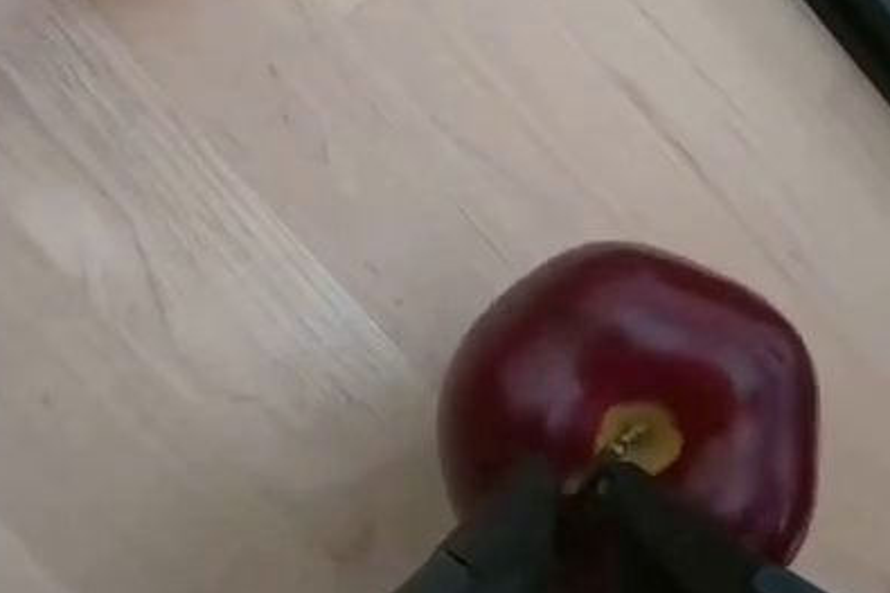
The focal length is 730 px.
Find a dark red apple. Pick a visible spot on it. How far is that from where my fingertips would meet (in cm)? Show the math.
Where the fingertips would meet: at (588, 486), depth ≈ 10.9 cm
Dark red apple: at (625, 348), depth ≈ 12.0 cm
Forward = object depth − fingertip depth = 12.0 − 10.9 = 1.1 cm
Right of the fingertips ≈ 0.7 cm
Down from the fingertips ≈ -2.1 cm
Distance = √(forward² + right² + down²) = √(1.1² + 0.7² + (-2.1)²) = 2.5 cm
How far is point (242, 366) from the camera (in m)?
0.178
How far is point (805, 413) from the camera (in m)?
0.125
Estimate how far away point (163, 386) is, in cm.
17.4
